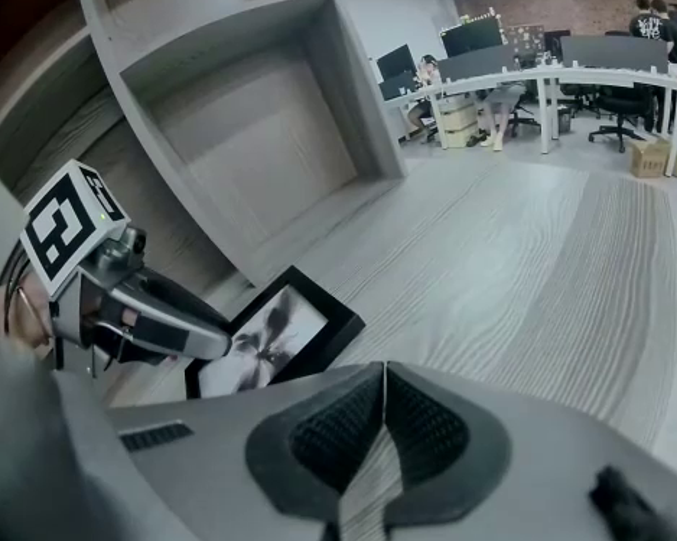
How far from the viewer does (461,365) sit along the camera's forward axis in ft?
0.317

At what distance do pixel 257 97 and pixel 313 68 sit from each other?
10.2 centimetres

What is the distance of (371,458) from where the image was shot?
0.299 feet

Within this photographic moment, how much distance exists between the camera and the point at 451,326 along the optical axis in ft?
0.374

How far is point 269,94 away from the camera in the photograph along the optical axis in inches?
10.95

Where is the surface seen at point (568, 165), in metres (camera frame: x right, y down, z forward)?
(1.813, -0.854, 1.031)

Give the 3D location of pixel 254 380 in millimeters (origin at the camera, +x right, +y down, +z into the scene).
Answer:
(-62, 78, 149)

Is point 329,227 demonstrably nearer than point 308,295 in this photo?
No

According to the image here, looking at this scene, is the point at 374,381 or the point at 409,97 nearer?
the point at 374,381

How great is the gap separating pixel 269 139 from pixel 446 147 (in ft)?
9.153

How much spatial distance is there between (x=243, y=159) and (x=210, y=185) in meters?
0.062

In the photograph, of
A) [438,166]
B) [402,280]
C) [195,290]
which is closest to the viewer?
[402,280]

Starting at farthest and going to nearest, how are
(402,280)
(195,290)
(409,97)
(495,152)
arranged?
(409,97) > (495,152) > (195,290) > (402,280)

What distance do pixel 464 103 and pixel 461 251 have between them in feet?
9.413

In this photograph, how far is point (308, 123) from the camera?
12.68 inches

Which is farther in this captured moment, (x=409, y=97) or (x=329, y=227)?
(x=409, y=97)

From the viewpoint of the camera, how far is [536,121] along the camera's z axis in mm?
1561

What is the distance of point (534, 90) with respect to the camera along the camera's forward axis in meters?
1.314

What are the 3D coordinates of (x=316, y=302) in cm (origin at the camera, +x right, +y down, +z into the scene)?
(-1.7, 2.5, 17.2)

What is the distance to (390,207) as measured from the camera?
0.807ft

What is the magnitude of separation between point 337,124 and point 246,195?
0.196m

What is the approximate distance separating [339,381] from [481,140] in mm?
2995

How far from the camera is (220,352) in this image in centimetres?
17.8
